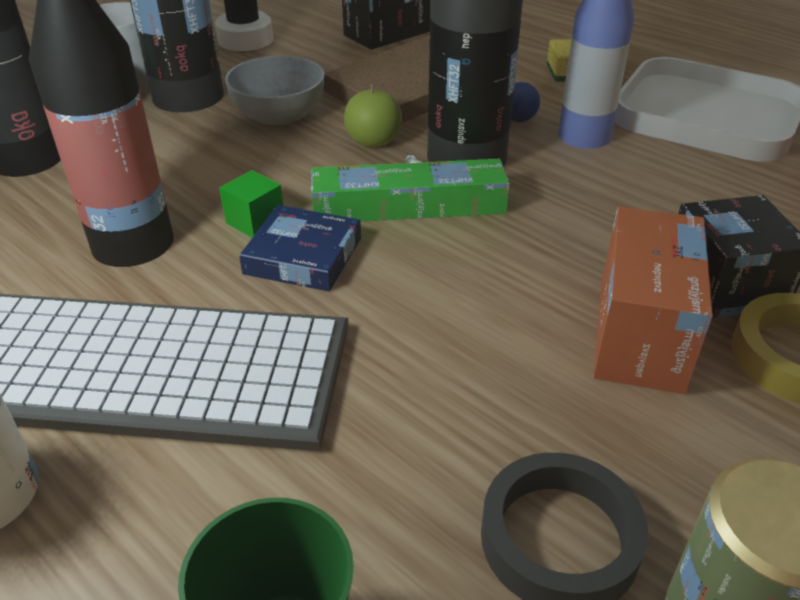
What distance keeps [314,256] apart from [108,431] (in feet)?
0.740

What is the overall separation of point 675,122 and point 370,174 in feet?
1.184

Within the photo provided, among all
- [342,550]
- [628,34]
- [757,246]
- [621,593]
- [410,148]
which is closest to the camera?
[342,550]

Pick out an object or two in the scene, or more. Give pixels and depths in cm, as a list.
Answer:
- box [411,190]: 74.1 cm

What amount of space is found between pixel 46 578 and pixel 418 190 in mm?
450

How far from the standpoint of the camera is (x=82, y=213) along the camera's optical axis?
0.677 metres

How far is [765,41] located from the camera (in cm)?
109.7

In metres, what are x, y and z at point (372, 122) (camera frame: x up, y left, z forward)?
(0.190, 0.029, 0.830)

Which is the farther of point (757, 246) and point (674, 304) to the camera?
point (757, 246)

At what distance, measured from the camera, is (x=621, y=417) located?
22.36 inches

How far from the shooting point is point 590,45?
0.795 metres

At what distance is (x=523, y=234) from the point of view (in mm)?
743

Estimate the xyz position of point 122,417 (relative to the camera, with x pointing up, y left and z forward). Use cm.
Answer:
(-8.3, 19.7, 55.1)

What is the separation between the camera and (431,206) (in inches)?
29.71

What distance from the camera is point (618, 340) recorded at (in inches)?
22.31

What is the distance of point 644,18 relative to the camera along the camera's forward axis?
1164 mm

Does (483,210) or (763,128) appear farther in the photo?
(763,128)

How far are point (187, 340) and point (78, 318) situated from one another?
10.0 centimetres
